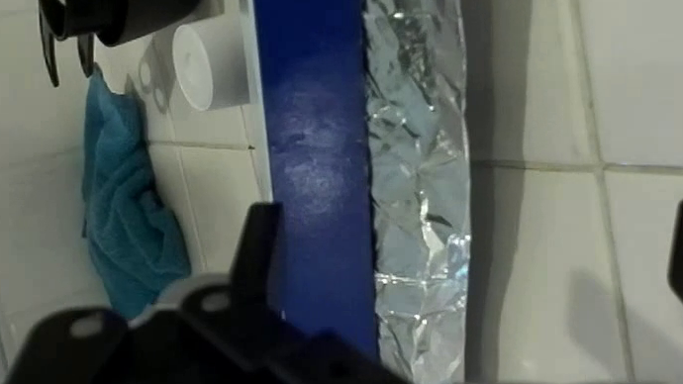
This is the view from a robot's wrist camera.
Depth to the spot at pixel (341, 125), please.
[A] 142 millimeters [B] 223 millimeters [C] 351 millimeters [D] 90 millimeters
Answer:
[B] 223 millimeters
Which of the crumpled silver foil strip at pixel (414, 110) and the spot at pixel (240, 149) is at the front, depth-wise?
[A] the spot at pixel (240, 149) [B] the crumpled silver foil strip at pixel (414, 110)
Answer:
[B] the crumpled silver foil strip at pixel (414, 110)
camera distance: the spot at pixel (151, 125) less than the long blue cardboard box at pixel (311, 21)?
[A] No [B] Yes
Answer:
[A] No
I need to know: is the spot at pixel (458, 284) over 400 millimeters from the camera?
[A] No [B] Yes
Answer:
[A] No
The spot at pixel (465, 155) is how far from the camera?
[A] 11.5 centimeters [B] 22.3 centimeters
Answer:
[B] 22.3 centimeters
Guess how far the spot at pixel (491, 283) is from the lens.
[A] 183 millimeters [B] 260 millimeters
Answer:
[B] 260 millimeters
